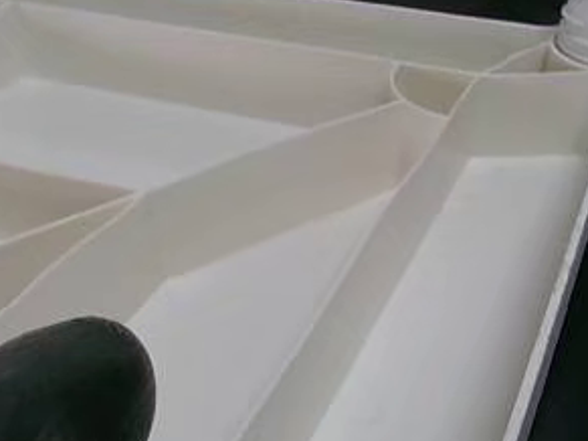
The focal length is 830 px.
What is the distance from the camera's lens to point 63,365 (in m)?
0.08

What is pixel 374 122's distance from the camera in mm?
266

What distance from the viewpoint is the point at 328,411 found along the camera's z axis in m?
0.19

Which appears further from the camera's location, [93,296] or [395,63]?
[395,63]

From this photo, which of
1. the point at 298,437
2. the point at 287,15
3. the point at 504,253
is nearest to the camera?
the point at 298,437

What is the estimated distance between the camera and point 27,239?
0.706ft

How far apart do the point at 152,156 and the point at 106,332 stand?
20.2 centimetres

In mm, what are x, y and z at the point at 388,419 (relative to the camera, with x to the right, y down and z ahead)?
(22, 47, 190)

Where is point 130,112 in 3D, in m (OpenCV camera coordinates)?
(-0.064, -0.041, 0.327)

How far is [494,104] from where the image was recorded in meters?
0.28

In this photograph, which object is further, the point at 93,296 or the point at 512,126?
the point at 512,126

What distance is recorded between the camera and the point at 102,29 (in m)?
0.34

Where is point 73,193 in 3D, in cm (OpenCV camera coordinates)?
(-6.5, -0.8, 24.5)

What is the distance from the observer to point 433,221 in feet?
0.82

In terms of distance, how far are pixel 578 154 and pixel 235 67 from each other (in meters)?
0.13

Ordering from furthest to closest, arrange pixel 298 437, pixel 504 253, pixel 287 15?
1. pixel 287 15
2. pixel 504 253
3. pixel 298 437

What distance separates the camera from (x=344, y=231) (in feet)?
0.82

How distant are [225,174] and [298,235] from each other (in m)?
0.03

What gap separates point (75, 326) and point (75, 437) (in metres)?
0.02

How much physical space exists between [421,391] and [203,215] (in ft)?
0.27

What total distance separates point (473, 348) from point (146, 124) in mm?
165

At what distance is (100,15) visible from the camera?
336 mm
